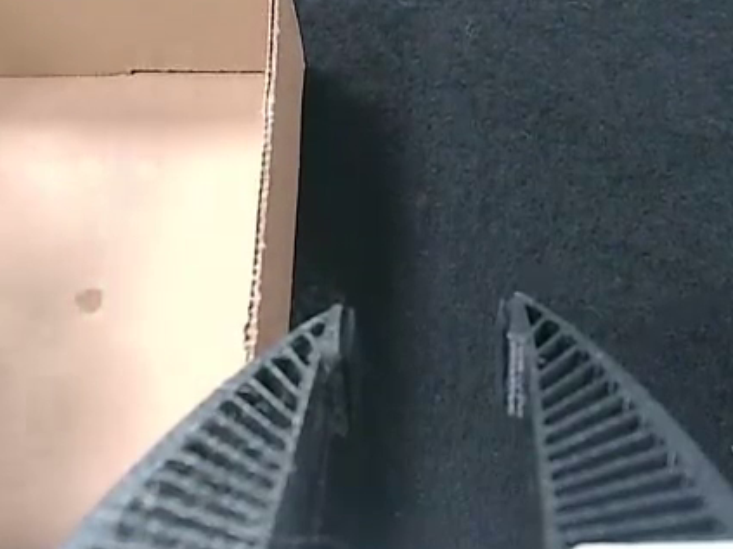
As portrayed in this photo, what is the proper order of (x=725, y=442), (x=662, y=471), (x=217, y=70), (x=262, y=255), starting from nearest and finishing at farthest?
(x=662, y=471), (x=262, y=255), (x=725, y=442), (x=217, y=70)

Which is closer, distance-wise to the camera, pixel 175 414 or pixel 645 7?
pixel 175 414

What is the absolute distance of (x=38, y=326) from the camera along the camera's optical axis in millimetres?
209

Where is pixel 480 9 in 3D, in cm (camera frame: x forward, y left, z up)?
(24.0, -3.6, 8.3)

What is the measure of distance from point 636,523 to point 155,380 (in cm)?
13.6

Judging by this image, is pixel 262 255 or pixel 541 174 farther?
pixel 541 174

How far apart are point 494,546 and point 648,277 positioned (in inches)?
3.09

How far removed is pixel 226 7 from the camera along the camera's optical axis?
8.08 inches

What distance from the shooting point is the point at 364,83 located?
23.3cm

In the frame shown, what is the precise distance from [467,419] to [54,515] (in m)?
0.098

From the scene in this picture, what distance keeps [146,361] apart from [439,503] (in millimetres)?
80

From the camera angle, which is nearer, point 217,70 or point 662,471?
point 662,471

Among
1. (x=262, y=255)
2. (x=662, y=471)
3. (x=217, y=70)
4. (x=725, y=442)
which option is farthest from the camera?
(x=217, y=70)

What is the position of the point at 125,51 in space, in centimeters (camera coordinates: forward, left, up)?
(22.5, 6.8, 6.3)

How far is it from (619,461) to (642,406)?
0.011 meters

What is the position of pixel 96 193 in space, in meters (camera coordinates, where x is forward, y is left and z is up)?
(0.221, 0.074, 0.023)

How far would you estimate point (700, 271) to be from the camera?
20.1 centimetres

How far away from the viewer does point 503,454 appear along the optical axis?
0.189 metres

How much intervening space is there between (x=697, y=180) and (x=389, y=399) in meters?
0.104

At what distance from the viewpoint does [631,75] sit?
0.743 feet

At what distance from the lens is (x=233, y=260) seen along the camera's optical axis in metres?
0.210

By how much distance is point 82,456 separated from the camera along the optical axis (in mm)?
195

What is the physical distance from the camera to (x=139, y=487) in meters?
0.095
